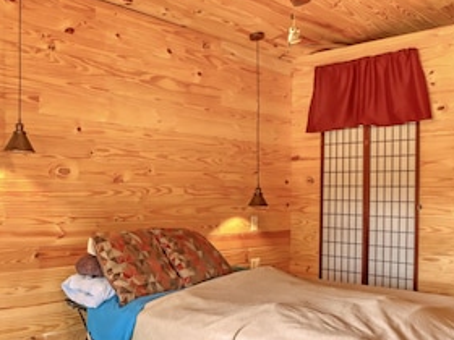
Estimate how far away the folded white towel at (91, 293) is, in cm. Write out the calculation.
Edge pixels: (61, 288), (115, 295)
True span ≈ 31.3 cm
Span in the image = √((115 - 61)² + (295 - 288)²) = 54 px
Focal length ≈ 530 px
Depth = focal length × true span / span in the image = 530 × 31.3 / 54 = 307.2 cm
